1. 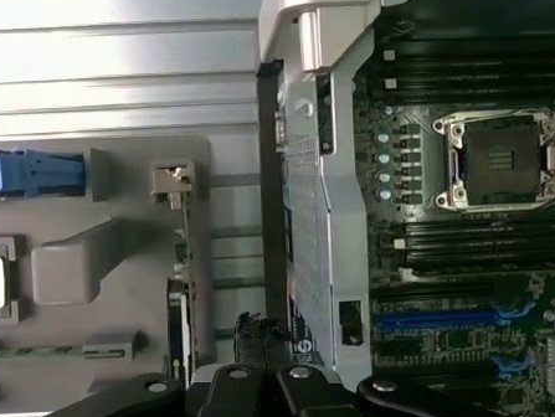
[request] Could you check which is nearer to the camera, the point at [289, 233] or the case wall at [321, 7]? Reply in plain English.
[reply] In the depth comparison of the point at [289, 233] and the case wall at [321, 7], the closer one is the case wall at [321, 7].
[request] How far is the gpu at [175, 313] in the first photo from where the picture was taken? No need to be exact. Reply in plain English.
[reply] The gpu at [175, 313] in the first photo sits 0.30 metres from the camera.
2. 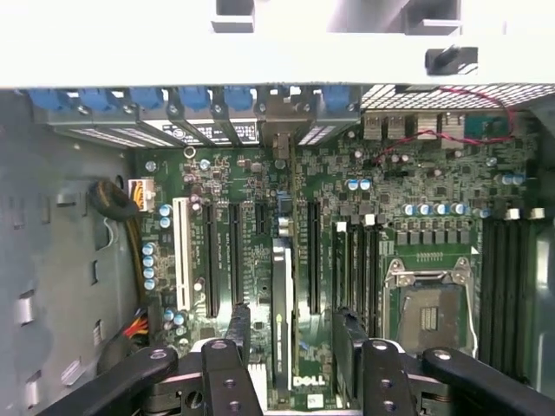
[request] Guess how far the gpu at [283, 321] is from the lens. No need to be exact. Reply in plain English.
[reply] The distance between the camera and the gpu at [283, 321] comes out to 0.20 metres.
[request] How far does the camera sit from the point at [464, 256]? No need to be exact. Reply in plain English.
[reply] From the viewpoint of this photo, the point at [464, 256] is 0.28 metres away.
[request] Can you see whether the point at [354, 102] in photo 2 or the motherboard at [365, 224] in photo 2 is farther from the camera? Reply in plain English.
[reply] For the point at [354, 102] in photo 2 versus the motherboard at [365, 224] in photo 2, the deeper object is the motherboard at [365, 224] in photo 2.
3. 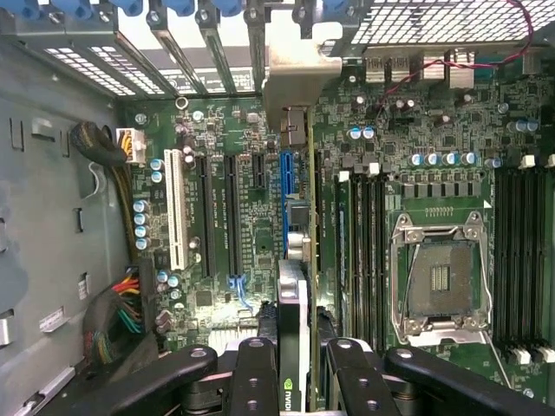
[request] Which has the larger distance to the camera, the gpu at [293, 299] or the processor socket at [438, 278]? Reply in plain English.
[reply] For the gpu at [293, 299] versus the processor socket at [438, 278], the deeper object is the processor socket.
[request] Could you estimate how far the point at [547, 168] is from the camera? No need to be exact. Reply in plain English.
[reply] From the viewpoint of this photo, the point at [547, 168] is 0.25 metres away.
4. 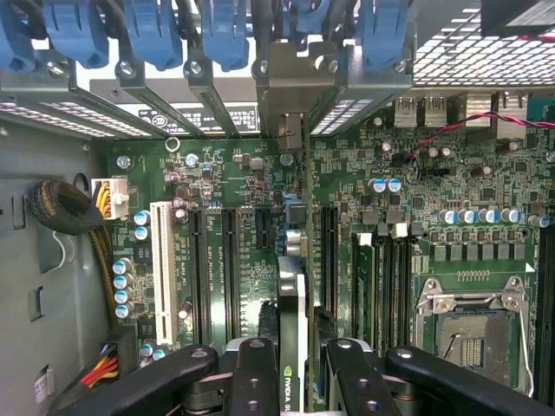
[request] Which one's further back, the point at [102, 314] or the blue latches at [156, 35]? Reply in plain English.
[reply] Of the point at [102, 314] and the blue latches at [156, 35], the more remote from the camera is the point at [102, 314].
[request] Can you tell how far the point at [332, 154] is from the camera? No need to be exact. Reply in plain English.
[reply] The point at [332, 154] sits 0.21 metres from the camera.
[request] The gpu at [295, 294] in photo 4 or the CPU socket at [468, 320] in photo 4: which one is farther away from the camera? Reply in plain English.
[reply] Of the pair the gpu at [295, 294] in photo 4 and the CPU socket at [468, 320] in photo 4, the one farther out is the CPU socket.
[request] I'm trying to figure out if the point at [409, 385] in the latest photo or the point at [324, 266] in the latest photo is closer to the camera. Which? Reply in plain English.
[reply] Between the point at [409, 385] in the latest photo and the point at [324, 266] in the latest photo, the one that comes first in depth is the point at [409, 385] in the latest photo.
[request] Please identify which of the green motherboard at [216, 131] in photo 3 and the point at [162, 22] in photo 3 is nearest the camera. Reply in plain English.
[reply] Looking at the green motherboard at [216, 131] in photo 3 and the point at [162, 22] in photo 3, the camera sits closer to the point at [162, 22] in photo 3.
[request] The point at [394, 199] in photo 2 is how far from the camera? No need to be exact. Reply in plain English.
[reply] Measured from the camera, the point at [394, 199] in photo 2 is 0.27 metres away.
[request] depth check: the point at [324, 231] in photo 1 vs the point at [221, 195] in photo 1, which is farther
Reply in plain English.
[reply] In terms of distance to the camera, between the point at [324, 231] in photo 1 and the point at [221, 195] in photo 1 the larger belongs to the point at [221, 195] in photo 1.
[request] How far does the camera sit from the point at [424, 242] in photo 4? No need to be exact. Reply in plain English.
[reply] The point at [424, 242] in photo 4 sits 0.22 metres from the camera.
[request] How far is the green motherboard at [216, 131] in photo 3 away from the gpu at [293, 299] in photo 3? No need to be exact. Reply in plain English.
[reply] A string stretched from the green motherboard at [216, 131] in photo 3 to the gpu at [293, 299] in photo 3 would measure 0.16 metres.
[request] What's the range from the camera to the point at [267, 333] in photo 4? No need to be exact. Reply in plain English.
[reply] The estimated depth of the point at [267, 333] in photo 4 from the camera is 0.12 metres.
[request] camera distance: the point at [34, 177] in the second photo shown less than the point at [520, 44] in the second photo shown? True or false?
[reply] False.
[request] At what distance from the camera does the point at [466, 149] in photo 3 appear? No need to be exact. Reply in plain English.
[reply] The point at [466, 149] in photo 3 lies at roughly 0.26 metres from the camera.
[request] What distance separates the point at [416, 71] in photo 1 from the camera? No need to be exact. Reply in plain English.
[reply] The distance between the lens and the point at [416, 71] in photo 1 is 0.36 metres.
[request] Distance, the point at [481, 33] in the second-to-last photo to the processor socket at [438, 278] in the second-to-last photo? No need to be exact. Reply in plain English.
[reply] As the crow flies, the point at [481, 33] in the second-to-last photo to the processor socket at [438, 278] in the second-to-last photo is 0.17 metres.
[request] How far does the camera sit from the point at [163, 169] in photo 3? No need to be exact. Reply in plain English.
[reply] From where the picture was taken, the point at [163, 169] in photo 3 is about 0.25 metres away.
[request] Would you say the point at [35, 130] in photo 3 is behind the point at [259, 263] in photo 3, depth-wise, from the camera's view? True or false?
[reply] False.
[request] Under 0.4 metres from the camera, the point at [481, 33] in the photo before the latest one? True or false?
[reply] True.
